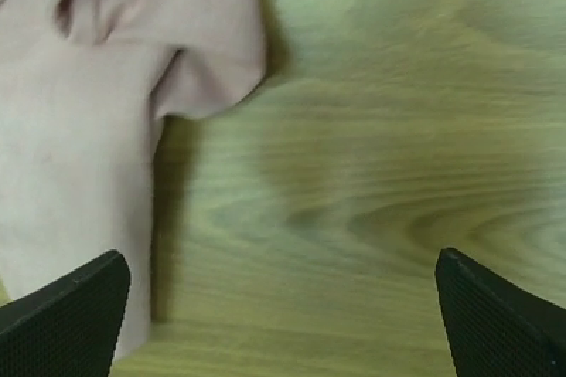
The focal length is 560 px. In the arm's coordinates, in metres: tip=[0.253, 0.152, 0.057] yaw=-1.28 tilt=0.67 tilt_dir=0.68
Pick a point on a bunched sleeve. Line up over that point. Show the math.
Bunched sleeve: at (85, 129)
Where the gripper would land: (320, 213)
Error right in the picture ≈ -0.089 m
Error up in the picture ≈ 0.027 m
Picture right, in the arm's axes = (cos(yaw), sin(yaw)) = (cos(-1.28), sin(-1.28)) = (0.287, -0.958)
Picture up, in the arm's axes = (-sin(yaw), cos(yaw)) = (0.958, 0.287)
Move = error right × picture right + error up × picture up = -0.089 × (0.287, -0.958) + 0.027 × (0.958, 0.287) = (0.000, 0.093) m
New position = tip + move = (0.253, 0.152) + (0.000, 0.093) = (0.253, 0.245) m
Length of the move = √(0.000² + 0.093²) = 0.093 m
Lined up before the move (within 0.02 m)? 0.093 ≥ 0.02, so no
